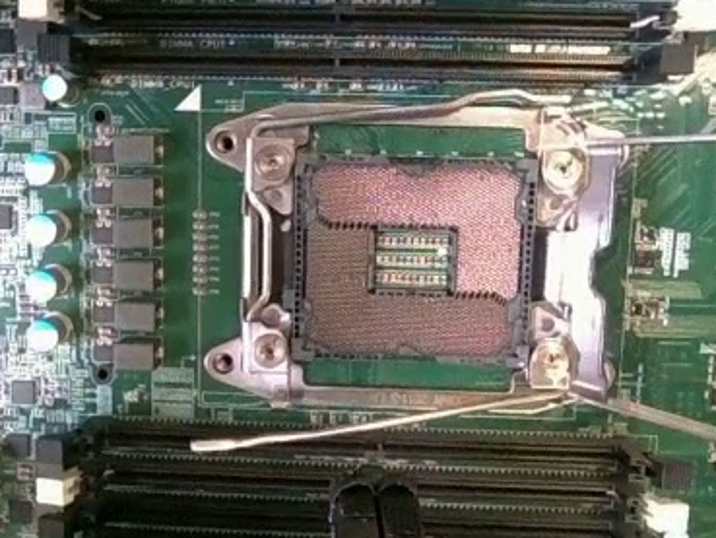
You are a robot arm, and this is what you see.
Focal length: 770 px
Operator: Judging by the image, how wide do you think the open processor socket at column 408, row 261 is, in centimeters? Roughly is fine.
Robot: 8 cm
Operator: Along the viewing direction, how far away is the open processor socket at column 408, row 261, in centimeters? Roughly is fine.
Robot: 19 cm
